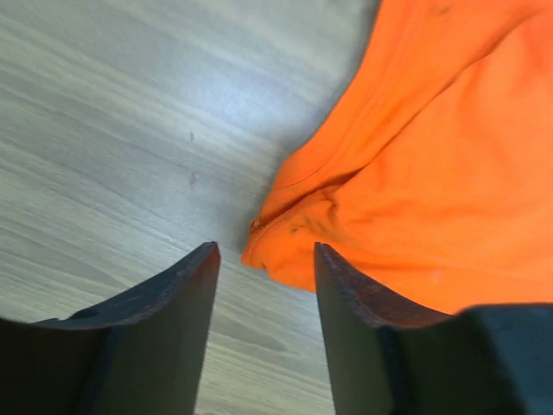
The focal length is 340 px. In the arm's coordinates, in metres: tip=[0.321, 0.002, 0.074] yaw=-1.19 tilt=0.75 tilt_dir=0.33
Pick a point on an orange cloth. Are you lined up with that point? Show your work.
Orange cloth: at (423, 177)
Going straight down, the gripper lands at: (265, 225)
Error right in the picture ≈ 0.093 m
Error up in the picture ≈ 0.028 m
Picture right, in the arm's axes = (cos(yaw), sin(yaw)) = (cos(-1.19), sin(-1.19)) = (0.372, -0.928)
Picture up, in the arm's axes = (-sin(yaw), cos(yaw)) = (0.928, 0.372)
Move = error right × picture right + error up × picture up = 0.093 × (0.372, -0.928) + 0.028 × (0.928, 0.372) = (0.061, -0.076) m
Goal = tip + move = (0.321, 0.002) + (0.061, -0.076) = (0.382, -0.074) m
Length of the move = √(0.061² + (-0.076)²) = 0.097 m
Lined up (within 0.02 m)? 0.097 ≥ 0.02, so no
